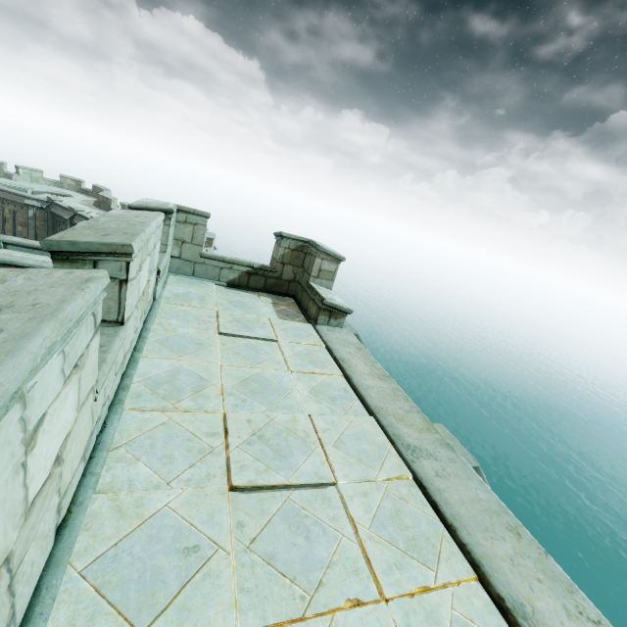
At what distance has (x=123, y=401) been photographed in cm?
284

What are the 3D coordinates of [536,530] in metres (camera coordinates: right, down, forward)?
(28.08, 27.34, 39.50)

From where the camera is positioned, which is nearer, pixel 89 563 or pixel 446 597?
pixel 89 563

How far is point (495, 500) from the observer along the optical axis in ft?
9.86

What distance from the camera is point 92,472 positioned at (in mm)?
2143

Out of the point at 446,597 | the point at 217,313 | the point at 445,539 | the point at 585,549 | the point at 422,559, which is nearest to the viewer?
the point at 446,597

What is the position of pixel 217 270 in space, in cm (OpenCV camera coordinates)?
(-201, -90, 661)

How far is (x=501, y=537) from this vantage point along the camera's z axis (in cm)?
262

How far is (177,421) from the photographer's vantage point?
112 inches

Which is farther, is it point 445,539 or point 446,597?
point 445,539

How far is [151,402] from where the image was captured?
295cm

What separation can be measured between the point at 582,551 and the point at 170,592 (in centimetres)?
5987

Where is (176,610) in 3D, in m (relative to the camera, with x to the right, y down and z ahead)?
(-0.71, 1.55, 1.63)

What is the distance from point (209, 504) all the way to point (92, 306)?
5.04 ft

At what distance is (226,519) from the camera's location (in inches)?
84.3

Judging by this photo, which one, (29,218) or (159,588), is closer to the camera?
(159,588)

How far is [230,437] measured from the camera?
2824 millimetres

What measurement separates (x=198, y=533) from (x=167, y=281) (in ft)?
15.7

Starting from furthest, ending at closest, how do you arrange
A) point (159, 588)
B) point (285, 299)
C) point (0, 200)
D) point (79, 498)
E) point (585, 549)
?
point (585, 549), point (0, 200), point (285, 299), point (79, 498), point (159, 588)

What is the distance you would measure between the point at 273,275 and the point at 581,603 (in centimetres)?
628

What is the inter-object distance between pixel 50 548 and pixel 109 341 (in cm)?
145

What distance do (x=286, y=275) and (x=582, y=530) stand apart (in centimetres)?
5823

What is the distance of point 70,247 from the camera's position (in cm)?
252
